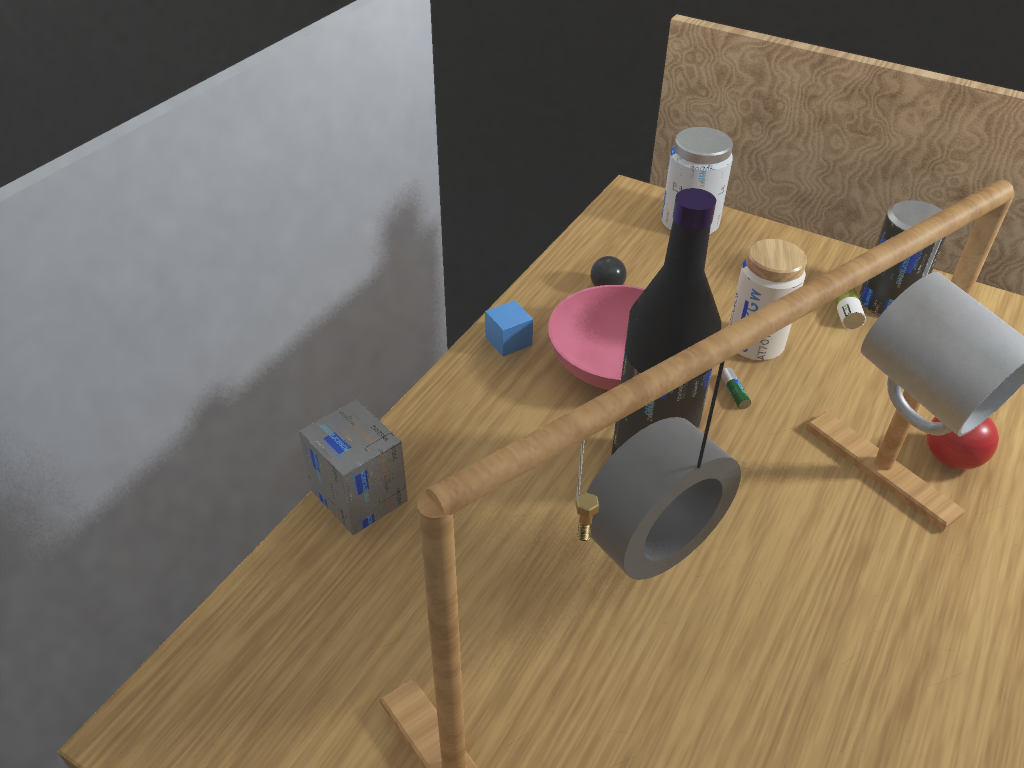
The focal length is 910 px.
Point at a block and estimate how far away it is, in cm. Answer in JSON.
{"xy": [508, 328], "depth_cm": 97.4}
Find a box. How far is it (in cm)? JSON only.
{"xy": [354, 466], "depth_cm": 77.0}
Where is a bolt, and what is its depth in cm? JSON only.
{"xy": [586, 512], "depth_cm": 53.1}
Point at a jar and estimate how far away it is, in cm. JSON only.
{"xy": [765, 285], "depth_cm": 92.6}
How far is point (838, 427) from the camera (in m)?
0.909
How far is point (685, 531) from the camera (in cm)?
68.9
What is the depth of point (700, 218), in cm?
67.0
